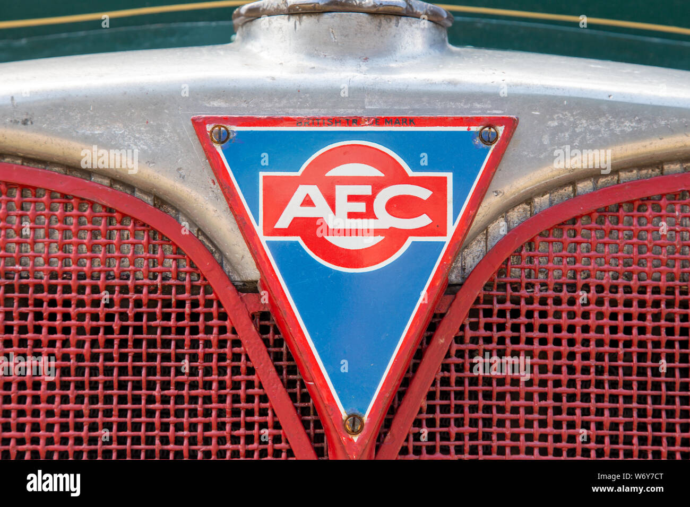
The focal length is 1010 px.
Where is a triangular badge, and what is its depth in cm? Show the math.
Position in the image: (352, 240)
Edge pixels: (350, 455), (355, 119)
Apparent size = √((355 − 350)² + (455 − 119)²) = 336 px
Real size ≈ 16.5 cm
Depth = focal length × real size ÷ apparent size = 1010 × 16.5 ÷ 336 = 49.6 cm
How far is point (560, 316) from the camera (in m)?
0.517
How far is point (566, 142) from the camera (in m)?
0.503
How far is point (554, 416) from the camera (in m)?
0.505
